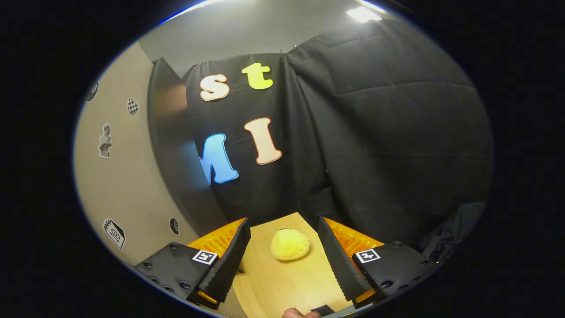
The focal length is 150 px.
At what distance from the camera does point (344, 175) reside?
0.75 metres

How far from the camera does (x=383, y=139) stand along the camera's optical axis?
52.5cm

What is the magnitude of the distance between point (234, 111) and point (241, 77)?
321mm

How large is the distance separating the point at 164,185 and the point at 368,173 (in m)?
0.81

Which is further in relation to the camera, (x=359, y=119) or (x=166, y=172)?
(x=359, y=119)

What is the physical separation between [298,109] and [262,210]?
0.79m

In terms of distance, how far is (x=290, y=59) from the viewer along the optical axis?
2.736ft

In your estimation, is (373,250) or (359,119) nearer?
(373,250)

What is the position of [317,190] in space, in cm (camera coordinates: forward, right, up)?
(91.7, 23.2, -21.2)

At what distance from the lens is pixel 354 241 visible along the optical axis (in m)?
0.09

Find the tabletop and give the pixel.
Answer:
(282, 278)

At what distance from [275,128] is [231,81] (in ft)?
1.62

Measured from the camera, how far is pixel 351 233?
0.327ft

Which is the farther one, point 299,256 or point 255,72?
point 255,72

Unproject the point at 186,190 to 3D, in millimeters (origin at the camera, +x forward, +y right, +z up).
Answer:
(329, -276, -90)

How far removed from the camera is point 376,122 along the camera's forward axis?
52.9 centimetres

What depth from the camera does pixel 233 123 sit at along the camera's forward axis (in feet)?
2.60

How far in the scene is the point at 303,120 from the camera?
0.88m
